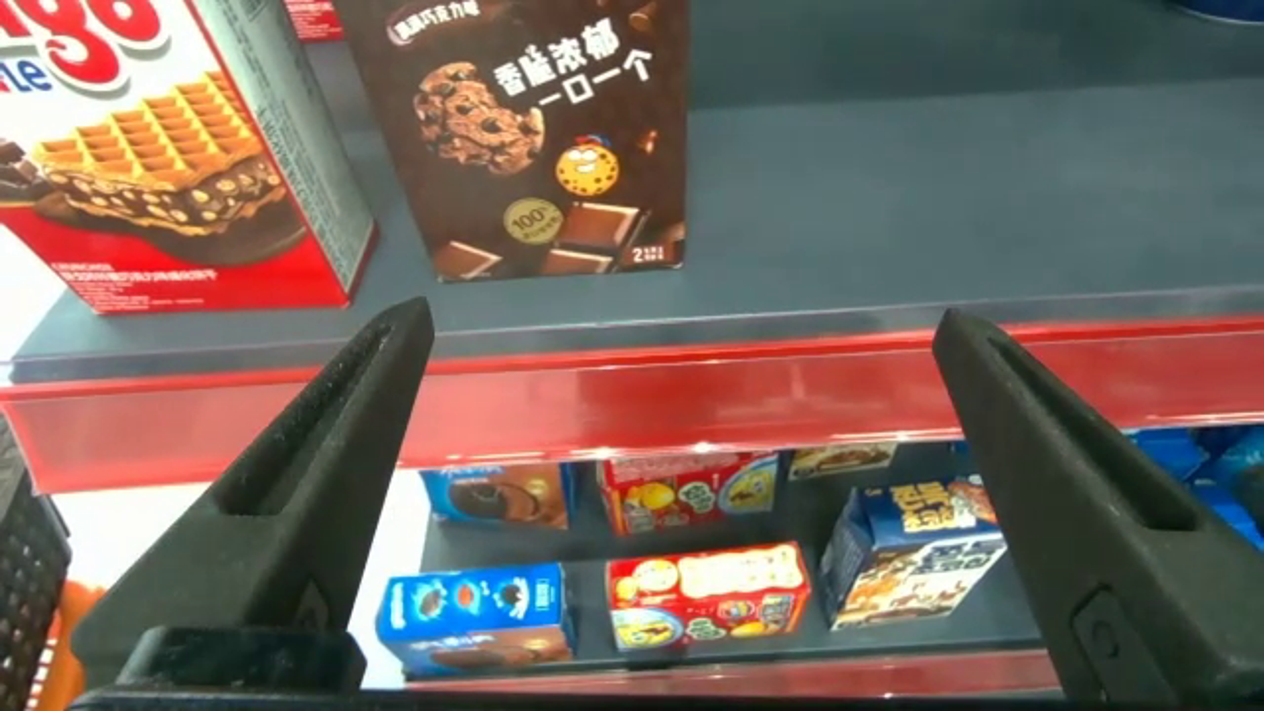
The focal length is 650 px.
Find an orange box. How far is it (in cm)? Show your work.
Position in the image: (708, 595)
Opposite edges: (610, 607), (809, 586)
Size in pixels = √((809 − 610)² + (607 − 586)²) = 200 px
True size ≈ 13.9 cm
Distance = focal length × true size ÷ size in pixels = 650 × 13.9 ÷ 200 = 45.2 cm
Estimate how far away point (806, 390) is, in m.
0.215
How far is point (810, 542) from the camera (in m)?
0.536
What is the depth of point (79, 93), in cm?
16.5
